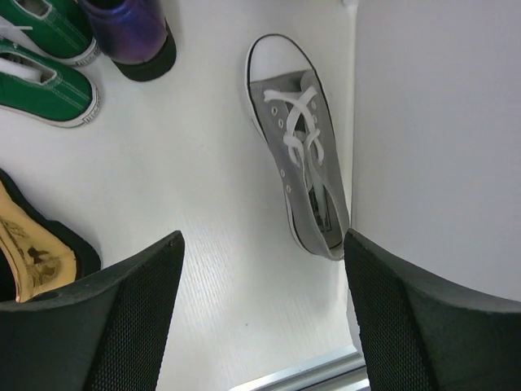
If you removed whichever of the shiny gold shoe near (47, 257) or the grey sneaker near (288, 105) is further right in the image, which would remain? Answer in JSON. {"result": "the shiny gold shoe"}
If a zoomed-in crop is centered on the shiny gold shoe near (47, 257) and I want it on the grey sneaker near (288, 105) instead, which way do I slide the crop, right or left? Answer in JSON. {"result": "right"}
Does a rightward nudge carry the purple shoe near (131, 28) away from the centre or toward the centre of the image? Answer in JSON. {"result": "toward the centre"}
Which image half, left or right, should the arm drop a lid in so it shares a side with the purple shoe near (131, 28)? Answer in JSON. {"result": "left"}
